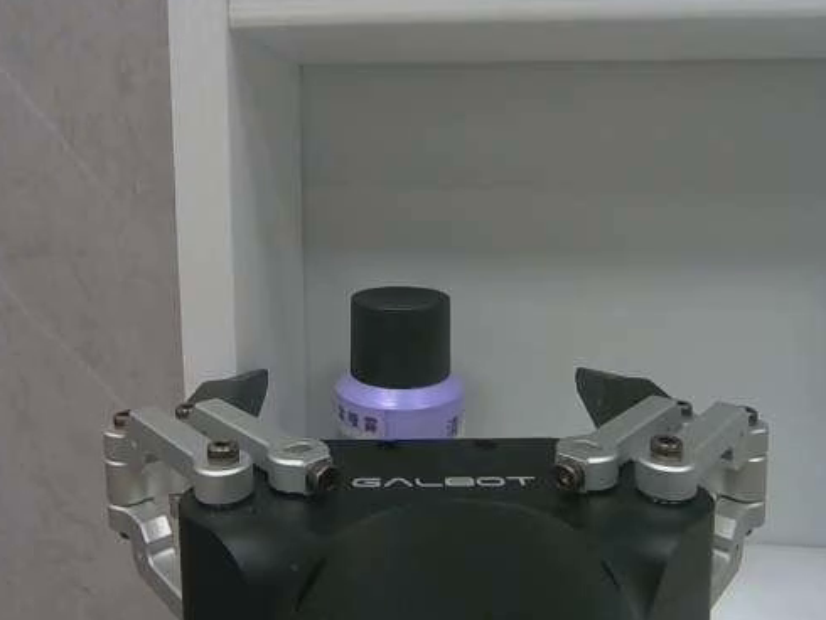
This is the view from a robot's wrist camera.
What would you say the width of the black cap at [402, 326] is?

3.3cm

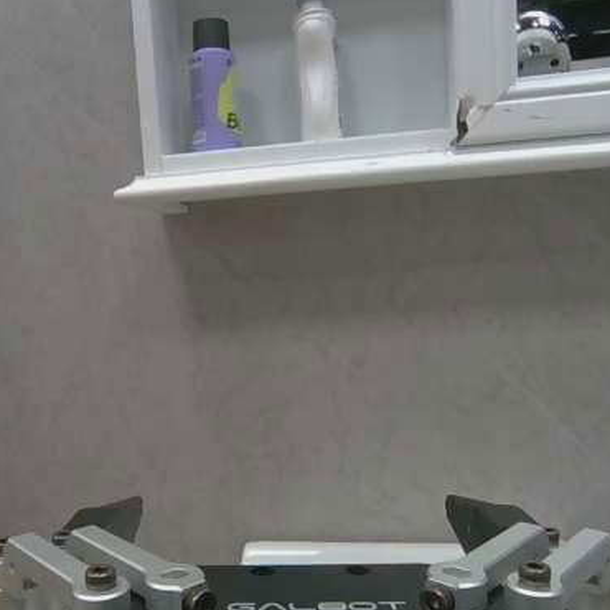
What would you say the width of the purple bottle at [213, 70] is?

4.0cm

